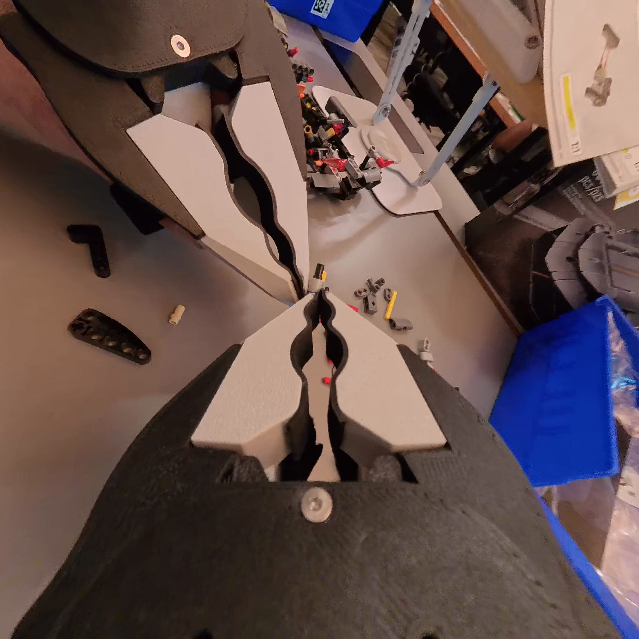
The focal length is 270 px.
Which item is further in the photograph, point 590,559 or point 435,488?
point 590,559

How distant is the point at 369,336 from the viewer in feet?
0.32

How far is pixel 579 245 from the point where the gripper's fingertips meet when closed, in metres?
0.38

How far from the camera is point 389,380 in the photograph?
81 millimetres

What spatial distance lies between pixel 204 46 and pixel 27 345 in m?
0.15

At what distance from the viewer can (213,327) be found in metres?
0.18

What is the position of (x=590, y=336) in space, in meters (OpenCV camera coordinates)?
(0.278, 0.018, 0.275)

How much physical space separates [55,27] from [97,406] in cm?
14.3

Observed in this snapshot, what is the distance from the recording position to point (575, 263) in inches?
13.38

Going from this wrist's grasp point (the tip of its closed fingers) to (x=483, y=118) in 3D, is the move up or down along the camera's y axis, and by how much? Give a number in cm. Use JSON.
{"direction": "up", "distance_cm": 99.8}

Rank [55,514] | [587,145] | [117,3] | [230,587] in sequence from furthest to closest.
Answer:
1. [587,145]
2. [55,514]
3. [117,3]
4. [230,587]

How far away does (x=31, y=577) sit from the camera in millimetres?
104

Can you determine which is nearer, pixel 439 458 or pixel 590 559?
pixel 439 458

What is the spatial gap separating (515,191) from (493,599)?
0.49 metres

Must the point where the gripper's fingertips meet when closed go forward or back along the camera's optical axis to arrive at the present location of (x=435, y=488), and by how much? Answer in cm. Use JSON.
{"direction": "back", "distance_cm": 9.7}

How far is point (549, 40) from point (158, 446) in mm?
351

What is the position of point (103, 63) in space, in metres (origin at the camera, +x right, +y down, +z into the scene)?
(-0.066, -0.079, 0.082)

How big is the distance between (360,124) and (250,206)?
0.36 m

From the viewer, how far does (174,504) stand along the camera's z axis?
0.164 ft

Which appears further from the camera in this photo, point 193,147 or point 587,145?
point 587,145

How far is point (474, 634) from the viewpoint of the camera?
3.7cm

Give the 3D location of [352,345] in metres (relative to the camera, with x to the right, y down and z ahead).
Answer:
(0.012, 0.009, 0.095)

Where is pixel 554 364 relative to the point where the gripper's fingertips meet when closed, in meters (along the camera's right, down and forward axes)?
(0.244, 0.062, 0.127)

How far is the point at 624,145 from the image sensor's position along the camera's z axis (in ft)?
0.69

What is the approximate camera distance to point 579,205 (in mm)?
318

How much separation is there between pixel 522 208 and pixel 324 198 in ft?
0.89

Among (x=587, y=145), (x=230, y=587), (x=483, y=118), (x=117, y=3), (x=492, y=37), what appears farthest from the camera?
(x=483, y=118)
